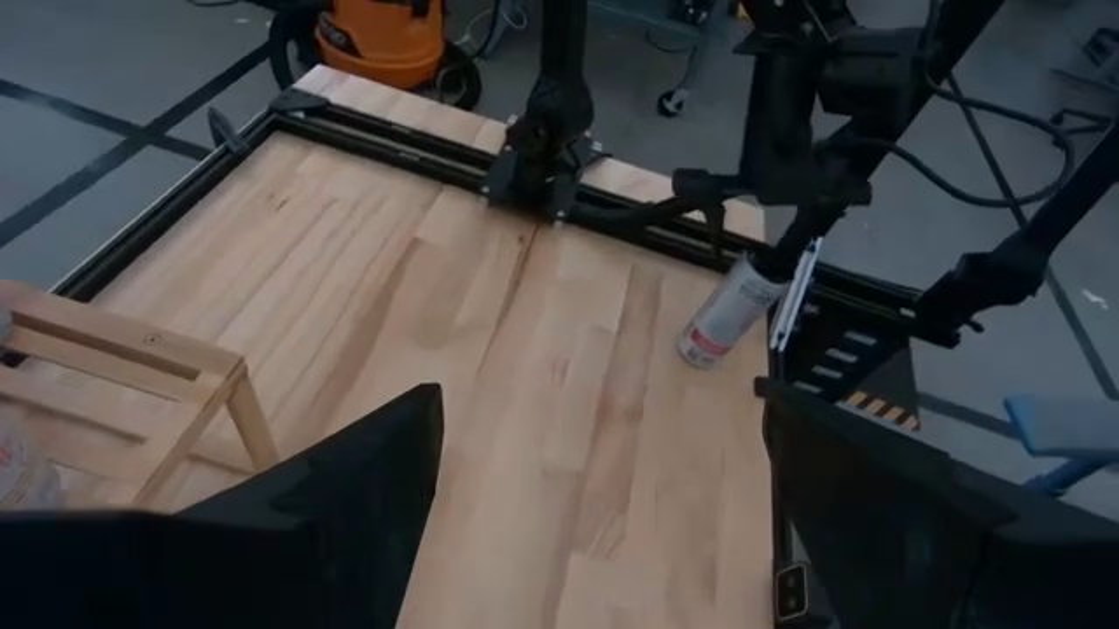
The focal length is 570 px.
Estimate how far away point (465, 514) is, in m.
0.516
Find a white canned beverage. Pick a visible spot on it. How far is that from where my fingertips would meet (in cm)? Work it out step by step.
Where the fingertips would meet: pixel (615, 419), depth ≈ 11.0 cm
White canned beverage: pixel (740, 303), depth ≈ 60.7 cm
Forward = object depth - fingertip depth = 60.7 - 11.0 = 49.7 cm
Right of the fingertips ≈ 18.0 cm
Down from the fingertips ≈ -3.7 cm
Total distance = √(forward² + right² + down²) = √(49.7² + 18.0² + (-3.7)²) = 53.0 cm
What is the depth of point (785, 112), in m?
0.500
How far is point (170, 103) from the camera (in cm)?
209.9
